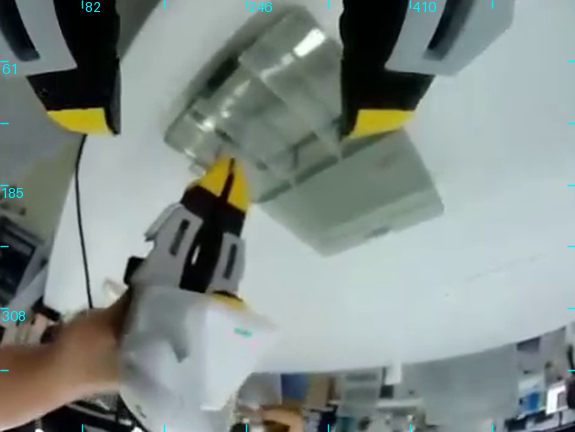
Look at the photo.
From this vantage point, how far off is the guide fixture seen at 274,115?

About 0.259 meters.

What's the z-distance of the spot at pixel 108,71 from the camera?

0.072 meters from the camera.

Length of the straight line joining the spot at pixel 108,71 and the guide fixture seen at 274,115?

Best guess: 0.197 meters.

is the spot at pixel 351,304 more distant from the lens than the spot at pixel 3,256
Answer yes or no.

No.

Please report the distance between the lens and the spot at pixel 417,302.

Depth: 0.520 meters.

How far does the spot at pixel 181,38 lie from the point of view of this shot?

Estimated at 0.198 meters.

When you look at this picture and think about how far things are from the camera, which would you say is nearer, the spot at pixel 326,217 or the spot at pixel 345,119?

The spot at pixel 345,119.

